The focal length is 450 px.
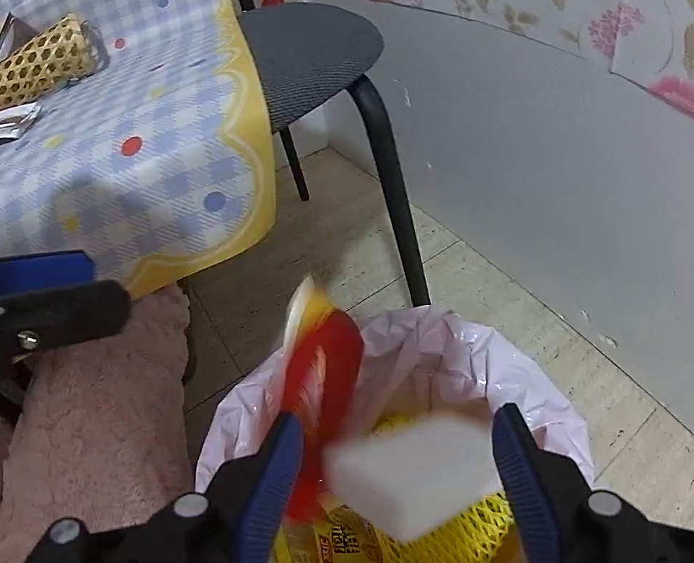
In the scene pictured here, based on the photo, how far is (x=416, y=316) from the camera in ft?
1.142

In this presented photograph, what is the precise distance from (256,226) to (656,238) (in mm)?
431

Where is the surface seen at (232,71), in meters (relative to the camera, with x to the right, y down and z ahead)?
(-0.082, -0.146, 0.278)

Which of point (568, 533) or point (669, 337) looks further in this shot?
point (669, 337)

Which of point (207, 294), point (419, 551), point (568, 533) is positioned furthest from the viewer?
point (207, 294)

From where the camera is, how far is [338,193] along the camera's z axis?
0.955 meters

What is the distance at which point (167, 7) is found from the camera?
475 mm

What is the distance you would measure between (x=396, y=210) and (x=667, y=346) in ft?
1.356

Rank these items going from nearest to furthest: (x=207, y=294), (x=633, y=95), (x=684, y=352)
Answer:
(x=633, y=95), (x=684, y=352), (x=207, y=294)

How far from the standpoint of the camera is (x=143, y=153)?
248 mm

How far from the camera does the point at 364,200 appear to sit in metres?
0.925

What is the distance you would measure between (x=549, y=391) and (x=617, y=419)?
0.360 m

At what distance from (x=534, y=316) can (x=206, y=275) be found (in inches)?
23.80

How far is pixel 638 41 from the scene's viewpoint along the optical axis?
31.9 centimetres

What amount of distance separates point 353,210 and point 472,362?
629 millimetres

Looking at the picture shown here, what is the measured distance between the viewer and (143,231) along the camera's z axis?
0.266 m

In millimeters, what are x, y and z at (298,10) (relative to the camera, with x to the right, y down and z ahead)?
(-56, -278, 393)

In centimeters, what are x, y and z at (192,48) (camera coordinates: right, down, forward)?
(-15.7, -23.2, 38.0)

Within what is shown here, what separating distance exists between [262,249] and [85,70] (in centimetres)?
50.7

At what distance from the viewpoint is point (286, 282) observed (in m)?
0.799

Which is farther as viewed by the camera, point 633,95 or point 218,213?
point 633,95

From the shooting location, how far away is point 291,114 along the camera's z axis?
270 millimetres

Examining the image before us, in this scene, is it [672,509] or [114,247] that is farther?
[672,509]
